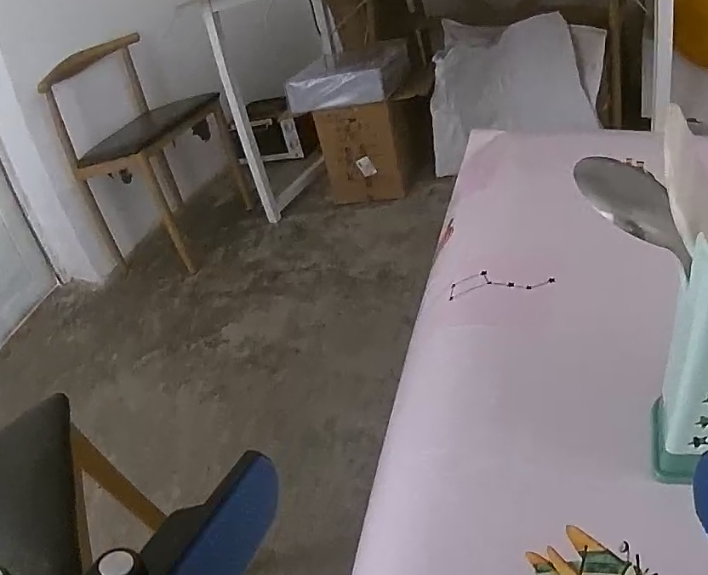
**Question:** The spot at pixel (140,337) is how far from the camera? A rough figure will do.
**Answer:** The depth is 1.3 meters.

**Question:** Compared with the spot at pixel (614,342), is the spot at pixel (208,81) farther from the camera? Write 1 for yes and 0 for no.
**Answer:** 1

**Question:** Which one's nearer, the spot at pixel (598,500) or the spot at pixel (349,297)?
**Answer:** The spot at pixel (598,500) is in front.

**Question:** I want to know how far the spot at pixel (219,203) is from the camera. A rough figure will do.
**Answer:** The camera is 1.9 meters from the spot at pixel (219,203).

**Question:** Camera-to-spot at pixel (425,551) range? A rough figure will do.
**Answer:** 0.2 meters, roughly.

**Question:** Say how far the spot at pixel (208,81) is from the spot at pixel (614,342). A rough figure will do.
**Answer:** approx 2.0 meters

